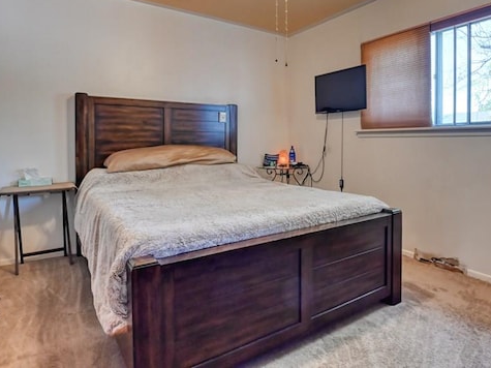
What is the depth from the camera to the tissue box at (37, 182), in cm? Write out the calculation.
Edge pixels: (17, 183), (52, 180)
Real size across the view ≈ 31.0 cm
Size in the image = √((52 − 17)² + (183 − 180)²) = 35 px
Focal length ≈ 330 px
Distance = focal length × real size / size in the image = 330 × 31.0 / 35 = 292.3 cm
